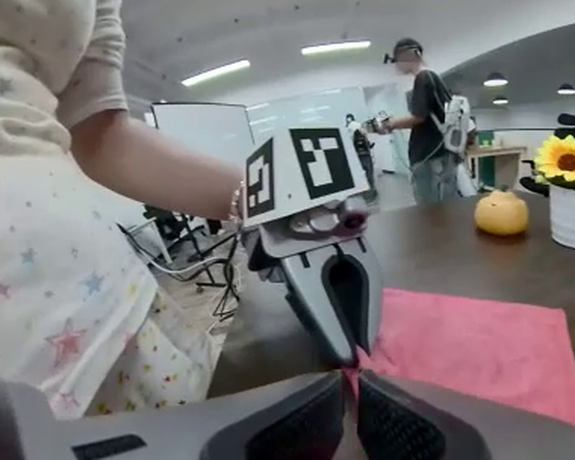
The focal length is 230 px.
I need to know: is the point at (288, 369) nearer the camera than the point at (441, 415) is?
Nope.
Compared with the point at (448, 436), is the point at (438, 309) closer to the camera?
Nope.
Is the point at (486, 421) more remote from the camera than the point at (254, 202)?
Nope.
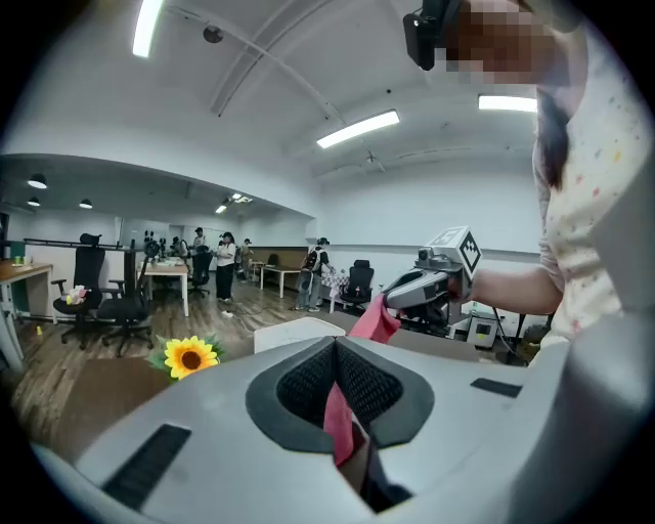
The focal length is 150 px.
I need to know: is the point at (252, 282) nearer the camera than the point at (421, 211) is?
Nope.
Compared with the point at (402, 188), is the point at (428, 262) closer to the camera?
Yep.
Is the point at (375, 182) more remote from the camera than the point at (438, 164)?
Yep.
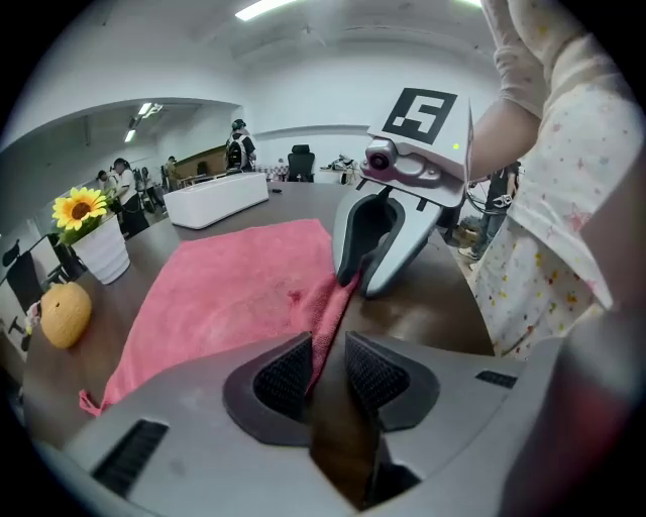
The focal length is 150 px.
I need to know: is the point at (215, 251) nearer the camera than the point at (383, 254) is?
Nope.
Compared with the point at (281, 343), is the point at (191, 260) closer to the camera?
Nope.
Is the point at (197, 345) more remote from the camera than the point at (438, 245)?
Nope.
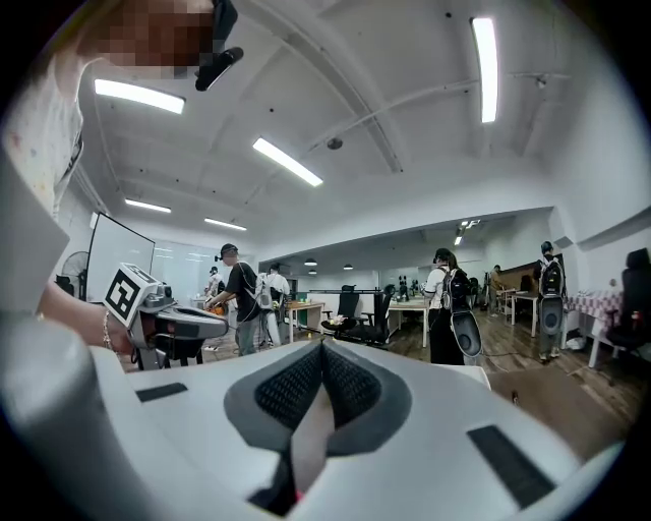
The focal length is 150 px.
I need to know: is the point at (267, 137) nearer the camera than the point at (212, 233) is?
Yep.
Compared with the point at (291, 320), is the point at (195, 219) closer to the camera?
Nope.
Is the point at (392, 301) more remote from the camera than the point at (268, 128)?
Yep.
